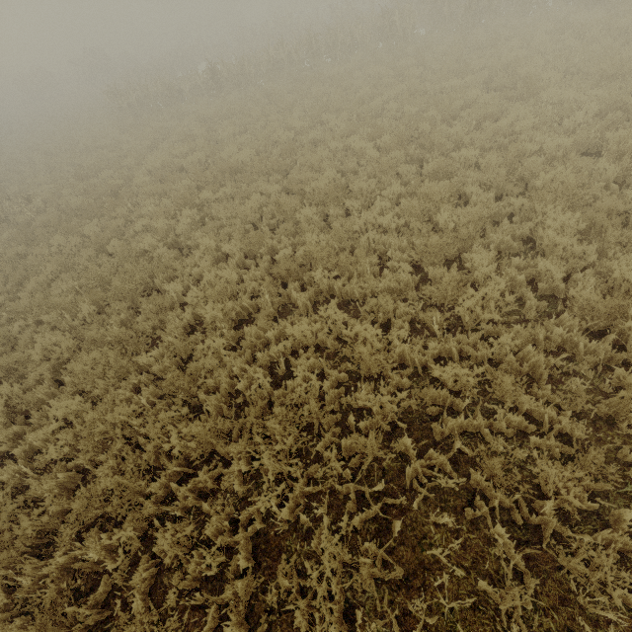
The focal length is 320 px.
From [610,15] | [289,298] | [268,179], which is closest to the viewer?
[289,298]

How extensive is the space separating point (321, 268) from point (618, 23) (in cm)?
1473

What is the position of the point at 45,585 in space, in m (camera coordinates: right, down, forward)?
(-3.15, 3.14, 3.68)

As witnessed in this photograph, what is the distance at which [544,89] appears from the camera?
9.10 meters

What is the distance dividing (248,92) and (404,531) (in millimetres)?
21811

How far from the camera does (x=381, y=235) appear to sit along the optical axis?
21.6 feet

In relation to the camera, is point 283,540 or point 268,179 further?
point 268,179

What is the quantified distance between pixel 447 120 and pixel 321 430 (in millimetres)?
10042

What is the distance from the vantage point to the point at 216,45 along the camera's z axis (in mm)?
32031

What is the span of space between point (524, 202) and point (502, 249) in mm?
1093

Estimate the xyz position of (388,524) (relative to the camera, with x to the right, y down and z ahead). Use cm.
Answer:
(79, 227, 344)

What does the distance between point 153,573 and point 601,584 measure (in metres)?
4.48

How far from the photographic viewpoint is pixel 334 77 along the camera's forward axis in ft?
48.4

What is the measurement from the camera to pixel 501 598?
9.46 ft

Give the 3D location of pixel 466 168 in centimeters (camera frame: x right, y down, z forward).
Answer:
(359, -352, 753)

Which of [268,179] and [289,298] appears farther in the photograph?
[268,179]

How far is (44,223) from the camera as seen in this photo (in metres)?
10.9

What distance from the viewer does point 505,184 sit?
21.8 feet

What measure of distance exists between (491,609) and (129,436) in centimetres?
487

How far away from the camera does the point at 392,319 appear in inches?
197

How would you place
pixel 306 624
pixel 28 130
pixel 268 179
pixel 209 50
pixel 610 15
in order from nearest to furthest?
1. pixel 306 624
2. pixel 268 179
3. pixel 610 15
4. pixel 28 130
5. pixel 209 50
